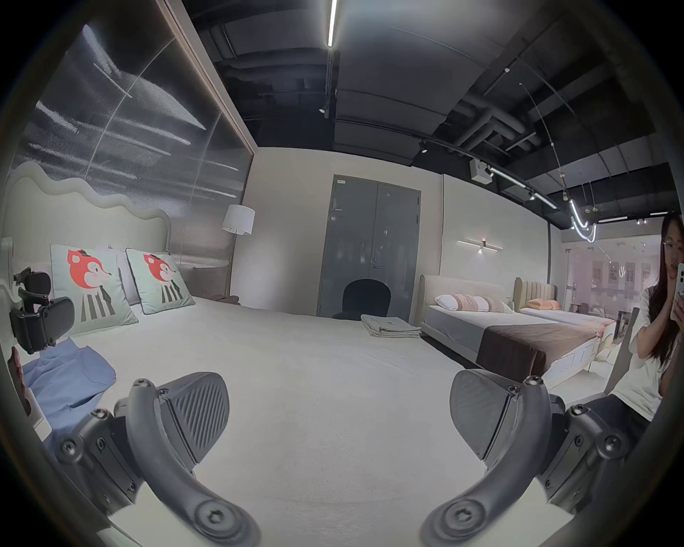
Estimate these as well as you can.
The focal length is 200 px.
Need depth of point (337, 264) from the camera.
~2.95 m
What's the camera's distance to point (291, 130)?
~2.87 m
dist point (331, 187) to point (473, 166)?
~2.81 m
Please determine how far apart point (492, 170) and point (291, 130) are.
~3.36 m
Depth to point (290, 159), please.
~2.86 m
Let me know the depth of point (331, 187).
~2.91 m
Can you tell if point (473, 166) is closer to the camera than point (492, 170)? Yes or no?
no
